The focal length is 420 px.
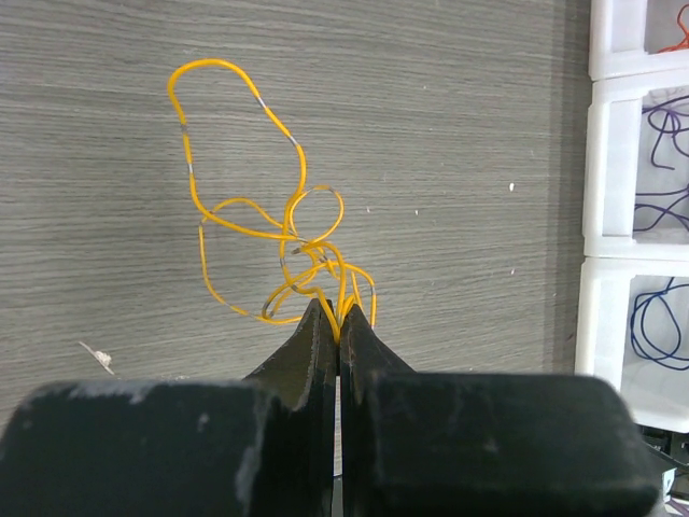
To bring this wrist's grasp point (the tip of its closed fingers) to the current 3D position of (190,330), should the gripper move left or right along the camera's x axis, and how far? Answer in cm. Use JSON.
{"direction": "left", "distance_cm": 8.2}

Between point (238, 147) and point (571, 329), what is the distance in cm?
29.4

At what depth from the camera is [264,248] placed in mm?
240

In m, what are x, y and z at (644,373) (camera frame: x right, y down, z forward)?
(0.251, 0.094, 0.352)

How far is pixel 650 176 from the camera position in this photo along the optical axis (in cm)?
35.0

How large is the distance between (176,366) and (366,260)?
0.413 feet

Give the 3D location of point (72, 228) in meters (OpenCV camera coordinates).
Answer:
(-0.133, -0.016, 0.203)

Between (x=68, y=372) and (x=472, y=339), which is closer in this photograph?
(x=68, y=372)

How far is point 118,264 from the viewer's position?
0.698 ft

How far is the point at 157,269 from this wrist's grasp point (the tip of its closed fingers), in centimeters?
11.9

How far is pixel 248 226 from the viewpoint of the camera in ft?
0.771

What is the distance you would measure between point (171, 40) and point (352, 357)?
195 millimetres

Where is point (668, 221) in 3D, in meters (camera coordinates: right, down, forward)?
(0.275, -0.034, 0.357)

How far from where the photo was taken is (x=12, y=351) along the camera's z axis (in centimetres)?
20.0

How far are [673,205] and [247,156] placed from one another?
1.136 ft

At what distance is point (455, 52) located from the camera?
0.270m

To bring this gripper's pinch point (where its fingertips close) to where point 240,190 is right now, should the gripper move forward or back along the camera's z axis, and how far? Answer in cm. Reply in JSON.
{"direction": "forward", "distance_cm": 8.2}

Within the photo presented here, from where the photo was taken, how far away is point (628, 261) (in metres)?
0.288

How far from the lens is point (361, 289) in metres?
0.267

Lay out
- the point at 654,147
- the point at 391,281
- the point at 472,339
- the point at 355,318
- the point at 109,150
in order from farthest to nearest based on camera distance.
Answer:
the point at 654,147 → the point at 472,339 → the point at 391,281 → the point at 109,150 → the point at 355,318

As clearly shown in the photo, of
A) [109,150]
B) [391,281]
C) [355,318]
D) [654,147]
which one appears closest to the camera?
[355,318]

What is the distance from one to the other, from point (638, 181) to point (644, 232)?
0.143ft

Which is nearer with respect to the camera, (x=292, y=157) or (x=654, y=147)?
(x=292, y=157)

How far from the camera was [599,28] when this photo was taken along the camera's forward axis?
27.8 centimetres

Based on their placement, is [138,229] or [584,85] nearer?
[138,229]

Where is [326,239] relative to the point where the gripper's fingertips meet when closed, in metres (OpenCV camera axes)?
(-0.008, -0.031, 0.103)

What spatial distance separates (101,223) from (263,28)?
132 millimetres
